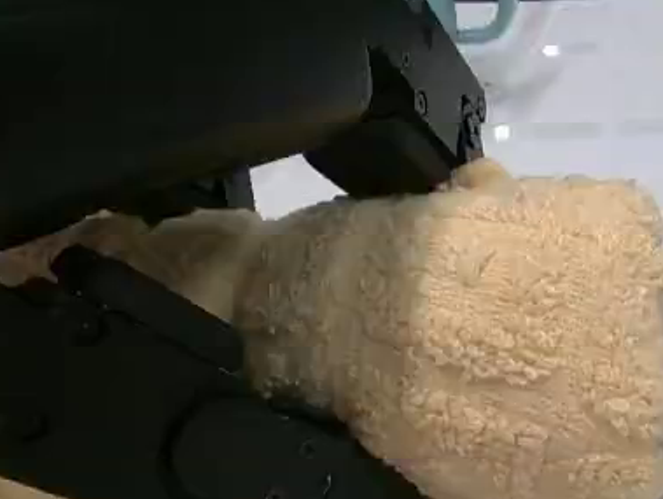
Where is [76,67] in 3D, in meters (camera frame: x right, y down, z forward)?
(-0.023, -0.016, 0.064)

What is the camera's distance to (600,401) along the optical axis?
3.89 inches

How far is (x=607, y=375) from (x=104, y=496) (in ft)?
0.234

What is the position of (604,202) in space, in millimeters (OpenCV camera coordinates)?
(45, -8, 113)

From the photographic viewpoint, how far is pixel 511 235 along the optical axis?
0.358 ft

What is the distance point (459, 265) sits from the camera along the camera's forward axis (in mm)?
107

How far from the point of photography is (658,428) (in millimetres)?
98

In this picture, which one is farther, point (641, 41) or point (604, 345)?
point (641, 41)

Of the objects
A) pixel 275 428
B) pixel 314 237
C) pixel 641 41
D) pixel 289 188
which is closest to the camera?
pixel 275 428

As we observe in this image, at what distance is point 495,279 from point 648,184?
0.455 feet

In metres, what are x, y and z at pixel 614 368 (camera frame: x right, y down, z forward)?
(0.042, 0.018, 0.100)

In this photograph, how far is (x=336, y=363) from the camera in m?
0.111

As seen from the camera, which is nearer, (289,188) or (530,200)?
(530,200)

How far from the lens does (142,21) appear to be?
69 millimetres

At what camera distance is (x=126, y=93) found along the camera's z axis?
2.65 inches

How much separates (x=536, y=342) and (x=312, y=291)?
0.037m

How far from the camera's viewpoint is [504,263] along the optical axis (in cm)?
10.6

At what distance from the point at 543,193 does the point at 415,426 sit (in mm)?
45

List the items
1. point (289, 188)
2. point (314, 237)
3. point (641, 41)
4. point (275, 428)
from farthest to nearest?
point (641, 41) → point (289, 188) → point (314, 237) → point (275, 428)

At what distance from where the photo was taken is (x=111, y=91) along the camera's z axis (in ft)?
0.217

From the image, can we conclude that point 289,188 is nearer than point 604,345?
No

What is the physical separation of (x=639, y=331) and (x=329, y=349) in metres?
0.048
